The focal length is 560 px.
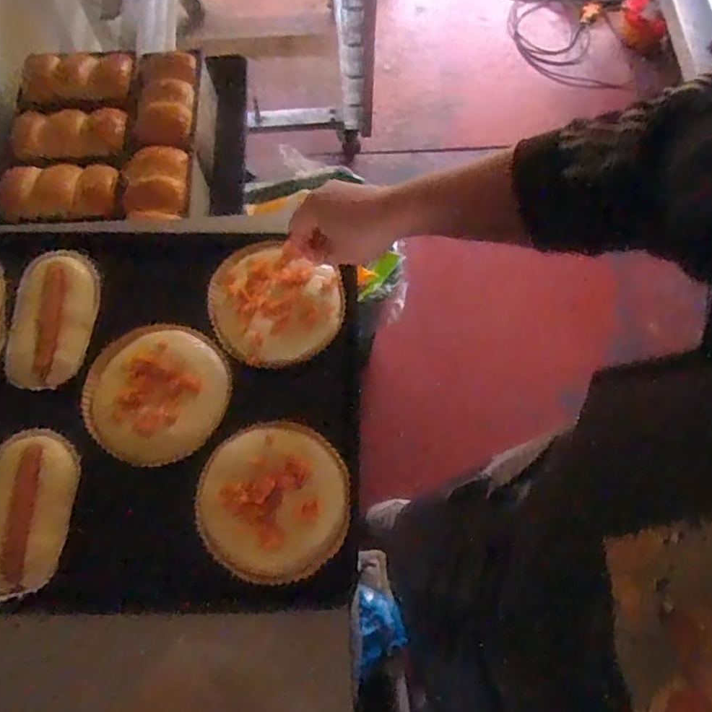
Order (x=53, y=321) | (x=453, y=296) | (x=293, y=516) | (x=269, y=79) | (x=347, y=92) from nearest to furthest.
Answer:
(x=293, y=516) → (x=53, y=321) → (x=453, y=296) → (x=347, y=92) → (x=269, y=79)

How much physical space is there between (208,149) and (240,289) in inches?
19.95

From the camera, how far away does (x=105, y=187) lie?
93.6 cm

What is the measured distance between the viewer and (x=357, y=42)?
143.7 cm

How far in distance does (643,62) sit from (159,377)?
2116mm

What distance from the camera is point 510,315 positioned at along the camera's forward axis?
137.7 centimetres

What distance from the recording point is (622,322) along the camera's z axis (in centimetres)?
132.0

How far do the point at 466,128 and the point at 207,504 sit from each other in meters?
1.690

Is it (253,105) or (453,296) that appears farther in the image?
(253,105)

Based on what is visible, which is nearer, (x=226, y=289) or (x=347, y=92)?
(x=226, y=289)

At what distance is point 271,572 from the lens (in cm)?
52.8

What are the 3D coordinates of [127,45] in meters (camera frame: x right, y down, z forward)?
(-0.552, -0.750, 1.359)

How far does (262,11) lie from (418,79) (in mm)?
666

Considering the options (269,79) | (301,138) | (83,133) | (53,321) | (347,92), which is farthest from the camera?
(269,79)

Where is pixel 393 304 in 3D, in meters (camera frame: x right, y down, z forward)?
(0.078, -0.108, 1.188)

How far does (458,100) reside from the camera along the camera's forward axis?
6.322 feet

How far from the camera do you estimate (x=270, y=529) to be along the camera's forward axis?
0.539 meters

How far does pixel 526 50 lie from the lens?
6.754ft

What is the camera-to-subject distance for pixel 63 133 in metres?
0.964

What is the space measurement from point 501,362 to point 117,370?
3.450 feet

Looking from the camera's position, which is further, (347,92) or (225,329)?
(347,92)

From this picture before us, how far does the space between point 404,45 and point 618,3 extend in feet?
2.633

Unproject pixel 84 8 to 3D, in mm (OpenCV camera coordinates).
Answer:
(-624, -799, 1294)
